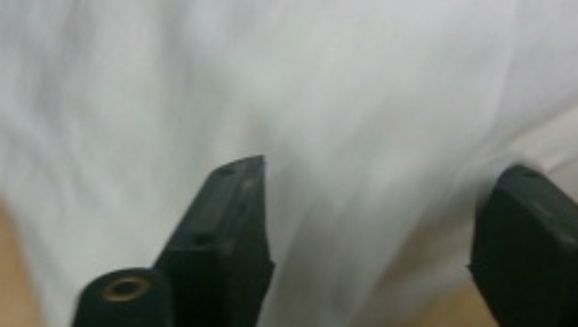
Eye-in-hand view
Is it the spot at pixel (548, 270) or the spot at pixel (46, 225) that's farther from the camera? The spot at pixel (46, 225).
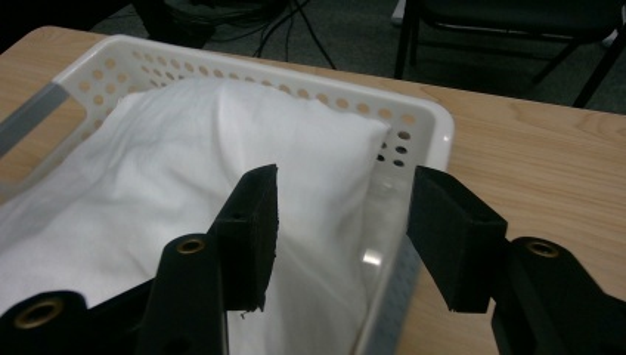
Is it the towel at (183, 169) or the spot at pixel (520, 93) that's farther from the camera? The spot at pixel (520, 93).
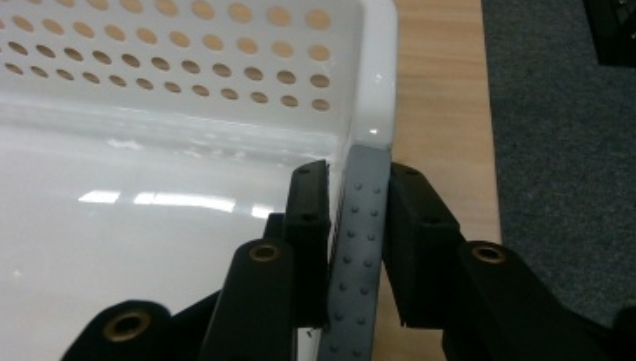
Is it the spot at pixel (591, 6) or the grey dimpled rim strip at (358, 257) that's farther from the camera? The spot at pixel (591, 6).
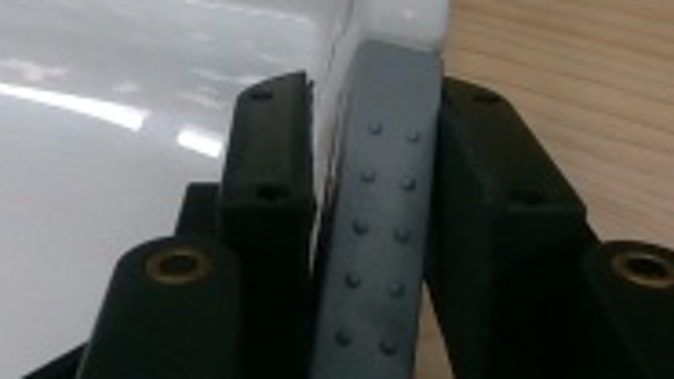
Is it the spot at pixel (289, 275) or the spot at pixel (537, 23) that's farther from the camera? The spot at pixel (537, 23).
